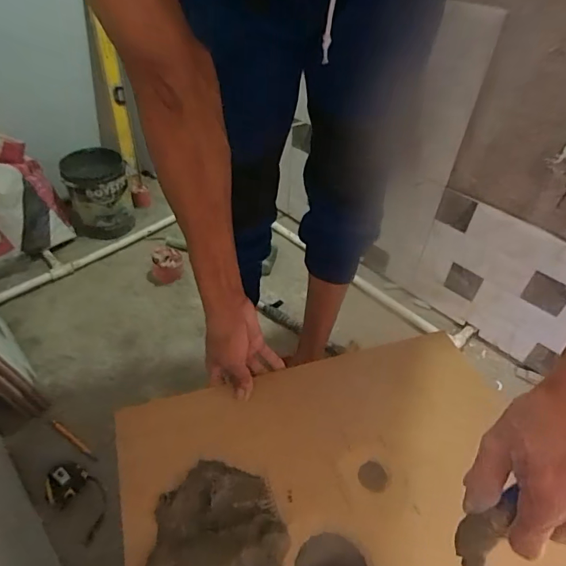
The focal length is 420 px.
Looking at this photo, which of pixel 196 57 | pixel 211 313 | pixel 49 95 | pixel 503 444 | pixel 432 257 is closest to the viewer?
pixel 503 444

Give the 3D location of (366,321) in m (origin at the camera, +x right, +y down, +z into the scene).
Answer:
(0.225, 0.108, 1.154)

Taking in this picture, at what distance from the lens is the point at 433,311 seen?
3.530 feet

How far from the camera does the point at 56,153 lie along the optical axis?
4.281 ft

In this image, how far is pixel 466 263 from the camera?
0.947 metres

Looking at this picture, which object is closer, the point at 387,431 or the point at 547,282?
the point at 387,431

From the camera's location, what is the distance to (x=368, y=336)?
1.142m

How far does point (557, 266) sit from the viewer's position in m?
0.817

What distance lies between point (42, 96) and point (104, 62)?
0.793ft

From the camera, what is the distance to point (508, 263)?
88.1 centimetres

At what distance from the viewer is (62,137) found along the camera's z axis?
1.340 m

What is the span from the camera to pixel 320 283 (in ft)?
2.584

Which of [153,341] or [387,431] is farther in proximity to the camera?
[153,341]

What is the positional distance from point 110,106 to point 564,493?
1.410 m

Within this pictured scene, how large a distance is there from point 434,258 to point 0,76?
1.276m

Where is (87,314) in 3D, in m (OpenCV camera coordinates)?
(-0.519, 0.087, 1.082)

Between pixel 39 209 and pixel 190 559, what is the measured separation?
113.7cm

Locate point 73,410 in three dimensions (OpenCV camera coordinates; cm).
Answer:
(-43.9, 27.0, 84.4)

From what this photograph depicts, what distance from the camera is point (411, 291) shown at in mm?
1098

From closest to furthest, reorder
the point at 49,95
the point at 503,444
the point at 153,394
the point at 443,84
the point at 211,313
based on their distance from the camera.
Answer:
the point at 503,444 → the point at 211,313 → the point at 443,84 → the point at 153,394 → the point at 49,95

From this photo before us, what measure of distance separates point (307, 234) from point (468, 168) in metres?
0.346

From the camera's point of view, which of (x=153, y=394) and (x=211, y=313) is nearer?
(x=211, y=313)

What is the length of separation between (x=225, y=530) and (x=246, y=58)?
0.522m
